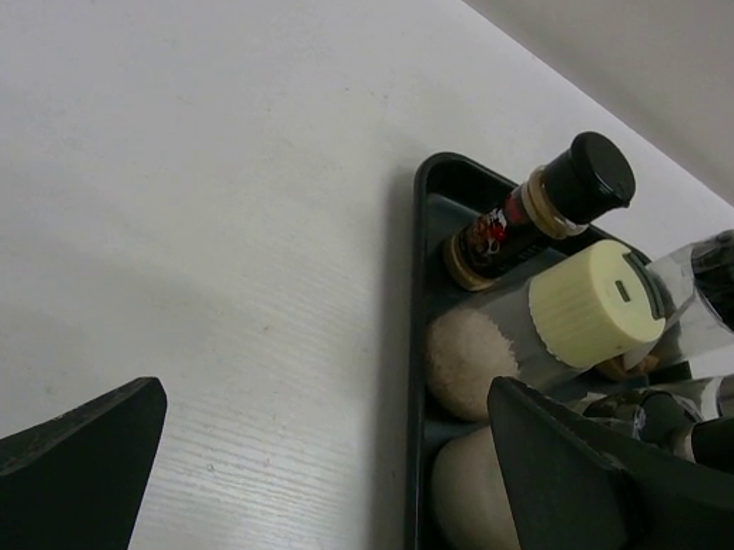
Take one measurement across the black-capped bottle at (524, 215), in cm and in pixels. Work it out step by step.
True size ≈ 10.7 cm
Endpoints: (445, 262), (624, 157)
Size in pixels = √((624 - 445)² + (262 - 157)²) = 208 px
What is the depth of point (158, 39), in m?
0.290
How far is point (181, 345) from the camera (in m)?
0.236
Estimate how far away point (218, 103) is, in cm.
29.4
